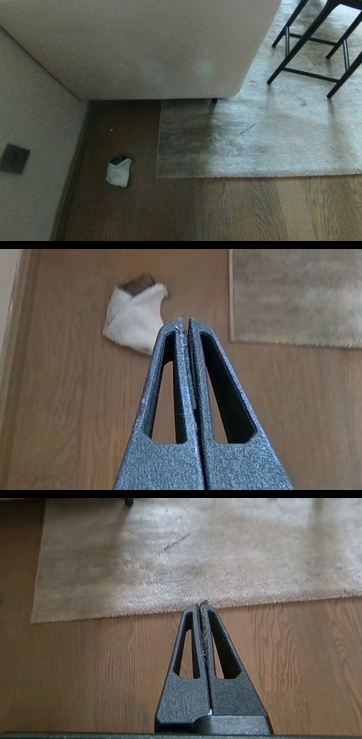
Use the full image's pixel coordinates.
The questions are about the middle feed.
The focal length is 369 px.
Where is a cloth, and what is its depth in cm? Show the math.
Position in the image: (134, 317)
Endpoints: (124, 346), (149, 274)
Size in the image = √((149 - 124)² + (346 - 274)²) = 76 px
Physical size ≈ 14.7 cm
Depth = focal length · physical size / size in the image = 369 · 14.7 / 76 = 71.4 cm
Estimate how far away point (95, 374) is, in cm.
70.8
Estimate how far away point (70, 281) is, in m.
0.76
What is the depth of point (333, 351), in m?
0.73
